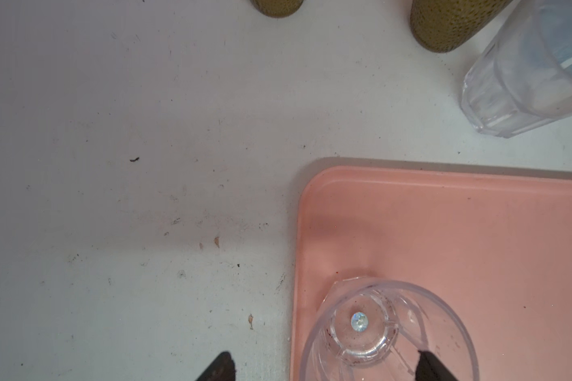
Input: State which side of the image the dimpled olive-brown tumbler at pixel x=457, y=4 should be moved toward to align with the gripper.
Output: left
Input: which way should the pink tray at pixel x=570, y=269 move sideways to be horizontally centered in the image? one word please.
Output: left
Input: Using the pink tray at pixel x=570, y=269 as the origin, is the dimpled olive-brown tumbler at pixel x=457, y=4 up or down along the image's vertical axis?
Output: up
